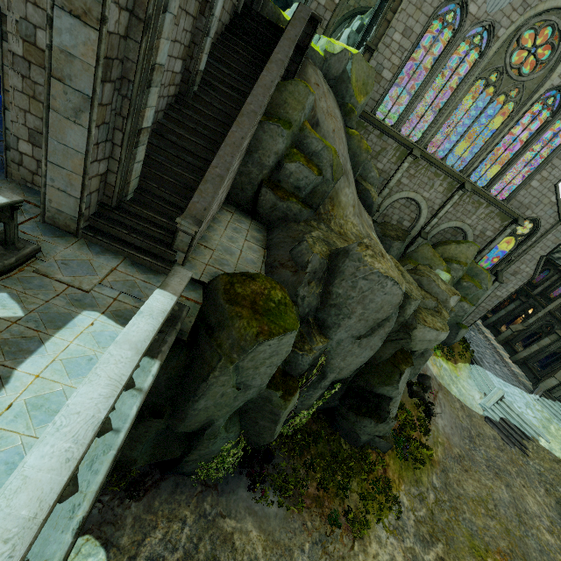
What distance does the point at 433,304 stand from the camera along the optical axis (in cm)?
1246

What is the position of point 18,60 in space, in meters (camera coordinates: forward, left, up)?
(5.67, 5.29, 4.44)

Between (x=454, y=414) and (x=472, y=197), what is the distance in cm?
1591

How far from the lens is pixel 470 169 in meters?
20.7

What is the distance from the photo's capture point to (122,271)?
6.57 m

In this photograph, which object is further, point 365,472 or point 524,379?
point 524,379

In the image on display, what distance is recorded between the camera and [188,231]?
668 cm

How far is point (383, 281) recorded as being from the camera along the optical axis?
8500 millimetres

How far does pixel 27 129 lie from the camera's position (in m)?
6.38

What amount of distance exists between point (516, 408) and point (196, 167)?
27.7 m

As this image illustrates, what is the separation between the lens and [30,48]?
555 cm

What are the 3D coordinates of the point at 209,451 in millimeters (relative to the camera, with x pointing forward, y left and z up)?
(8422, 2119, -5145)

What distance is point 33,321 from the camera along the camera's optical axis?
4.59 meters

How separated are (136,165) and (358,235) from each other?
34.5ft

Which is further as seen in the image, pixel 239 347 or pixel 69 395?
pixel 239 347

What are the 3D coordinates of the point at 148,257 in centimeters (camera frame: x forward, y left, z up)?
(698, 328, 58)

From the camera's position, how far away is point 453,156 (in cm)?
2902

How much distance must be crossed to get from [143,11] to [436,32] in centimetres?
5085

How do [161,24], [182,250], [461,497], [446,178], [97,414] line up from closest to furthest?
[97,414] < [161,24] < [182,250] < [461,497] < [446,178]

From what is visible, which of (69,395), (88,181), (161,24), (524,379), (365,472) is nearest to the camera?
(69,395)

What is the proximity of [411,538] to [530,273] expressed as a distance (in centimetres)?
2462

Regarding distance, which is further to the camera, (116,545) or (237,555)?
(237,555)

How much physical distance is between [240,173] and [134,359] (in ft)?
31.7
